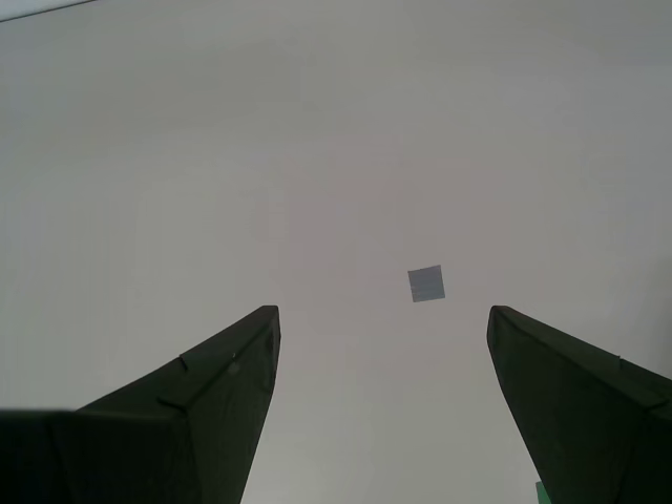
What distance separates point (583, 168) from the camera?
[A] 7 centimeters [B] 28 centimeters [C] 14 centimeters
B
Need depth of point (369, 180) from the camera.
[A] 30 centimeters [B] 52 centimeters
A
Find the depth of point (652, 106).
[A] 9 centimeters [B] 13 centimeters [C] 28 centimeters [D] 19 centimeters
C
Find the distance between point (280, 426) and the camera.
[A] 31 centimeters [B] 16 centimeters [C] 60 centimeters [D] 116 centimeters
A
